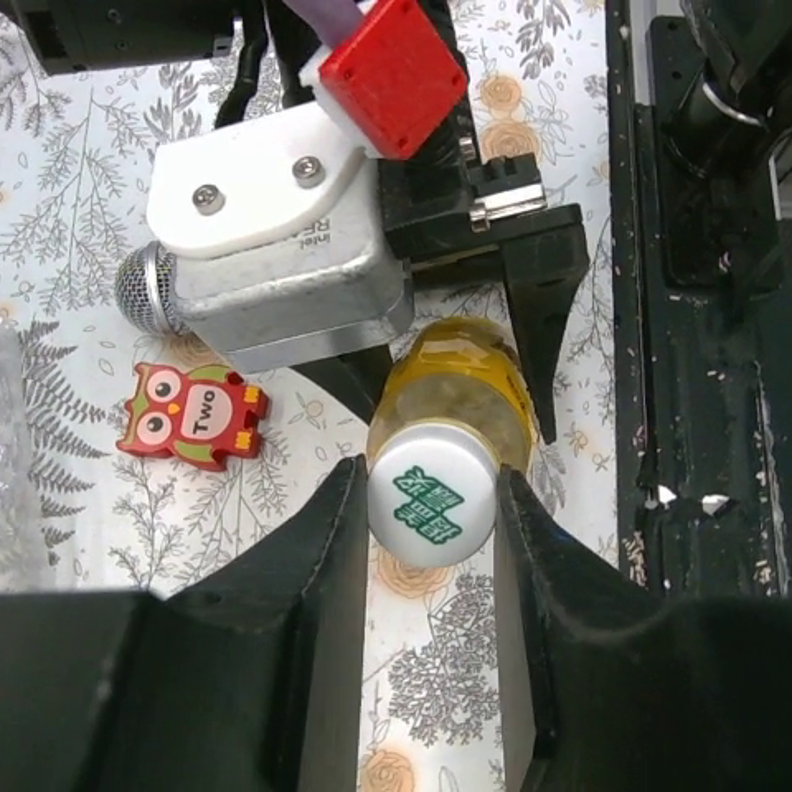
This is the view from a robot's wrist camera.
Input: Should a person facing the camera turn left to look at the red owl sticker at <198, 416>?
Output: no
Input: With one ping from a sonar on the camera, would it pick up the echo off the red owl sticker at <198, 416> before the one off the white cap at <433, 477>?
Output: no
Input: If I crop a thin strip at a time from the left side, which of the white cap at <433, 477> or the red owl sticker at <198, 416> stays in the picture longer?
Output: the white cap
